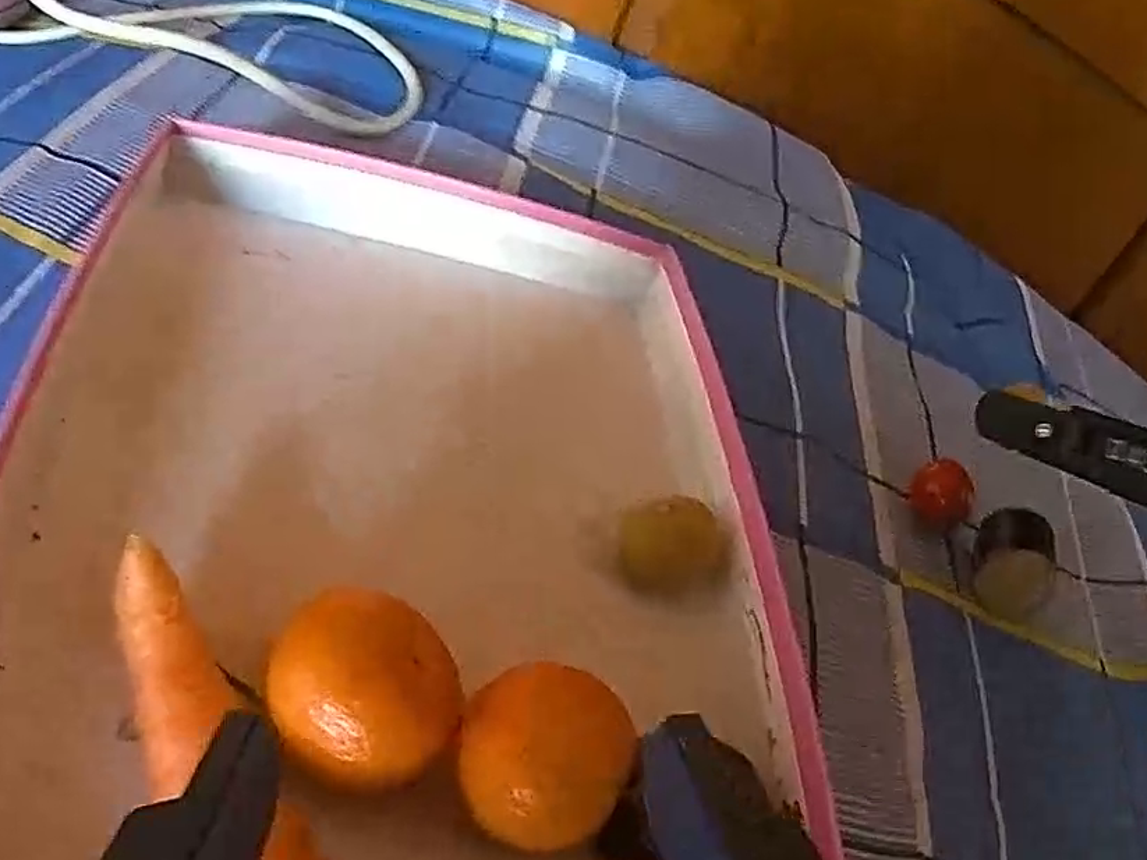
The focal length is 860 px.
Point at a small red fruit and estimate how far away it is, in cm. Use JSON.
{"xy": [941, 489], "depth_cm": 29.2}
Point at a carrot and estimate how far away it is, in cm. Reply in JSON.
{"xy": [188, 705], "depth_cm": 15.1}
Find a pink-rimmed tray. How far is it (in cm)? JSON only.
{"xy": [466, 439], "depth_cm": 24.6}
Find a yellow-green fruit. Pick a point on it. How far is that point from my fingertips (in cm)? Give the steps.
Where the fingertips would meet: pixel (456, 728), depth ≈ 13.1 cm
Yellow-green fruit: pixel (669, 541), depth ≈ 22.3 cm
Ahead = object depth − fingertip depth = 22.3 − 13.1 = 9.2 cm
Right of the fingertips ≈ 5.6 cm
Down from the fingertips ≈ -2.5 cm
Distance = √(ahead² + right² + down²) = √(9.2² + 5.6² + (-2.5)²) = 11.1 cm
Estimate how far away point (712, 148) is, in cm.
41.7
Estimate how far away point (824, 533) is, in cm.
27.8
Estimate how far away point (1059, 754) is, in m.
0.247
